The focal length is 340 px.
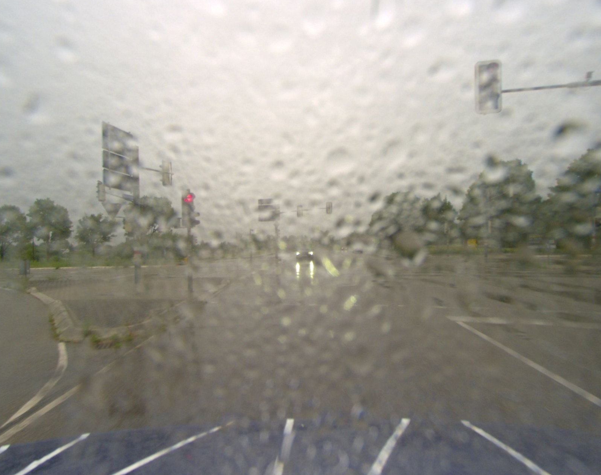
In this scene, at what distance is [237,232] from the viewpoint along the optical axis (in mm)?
40167

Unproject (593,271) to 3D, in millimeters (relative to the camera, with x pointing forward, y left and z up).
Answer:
(18323, -15283, -1821)

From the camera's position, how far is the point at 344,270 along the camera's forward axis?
67.6ft

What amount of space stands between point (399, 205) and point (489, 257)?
30.0 metres

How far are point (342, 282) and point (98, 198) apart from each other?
1944cm

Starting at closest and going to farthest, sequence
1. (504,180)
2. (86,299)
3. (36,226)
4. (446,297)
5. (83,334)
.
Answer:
(83,334) → (446,297) → (86,299) → (504,180) → (36,226)

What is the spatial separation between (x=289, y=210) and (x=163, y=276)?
67.2ft

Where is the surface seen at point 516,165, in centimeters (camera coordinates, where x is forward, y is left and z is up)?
(4477, -2746, 913)

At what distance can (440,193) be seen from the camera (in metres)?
53.3

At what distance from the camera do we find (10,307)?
10336mm

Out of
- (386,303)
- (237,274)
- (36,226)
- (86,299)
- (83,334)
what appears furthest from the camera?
(36,226)

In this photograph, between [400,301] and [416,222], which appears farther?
[416,222]

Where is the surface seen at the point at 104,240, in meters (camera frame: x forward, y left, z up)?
(51.77, 30.23, -0.59)

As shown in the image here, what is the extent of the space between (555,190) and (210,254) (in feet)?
153

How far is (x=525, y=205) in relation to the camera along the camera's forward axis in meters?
45.1

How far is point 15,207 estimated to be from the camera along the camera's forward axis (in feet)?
176

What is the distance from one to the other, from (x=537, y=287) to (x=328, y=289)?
7.42 meters

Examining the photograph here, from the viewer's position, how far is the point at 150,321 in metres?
6.69

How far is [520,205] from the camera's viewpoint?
4239 cm

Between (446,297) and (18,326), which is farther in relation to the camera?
(446,297)

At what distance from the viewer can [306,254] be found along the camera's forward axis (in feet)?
120

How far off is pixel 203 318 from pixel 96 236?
48.9 meters

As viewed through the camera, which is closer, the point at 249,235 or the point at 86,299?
the point at 86,299
